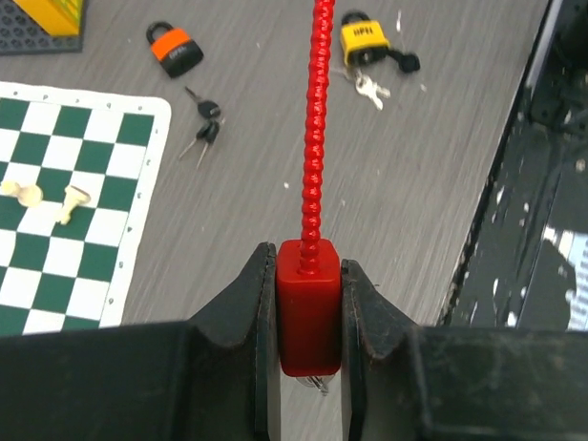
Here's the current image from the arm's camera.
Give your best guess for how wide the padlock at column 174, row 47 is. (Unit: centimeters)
4.3

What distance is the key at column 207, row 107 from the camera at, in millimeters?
447

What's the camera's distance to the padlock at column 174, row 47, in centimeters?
45.1

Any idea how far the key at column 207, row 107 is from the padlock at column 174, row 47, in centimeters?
7.8

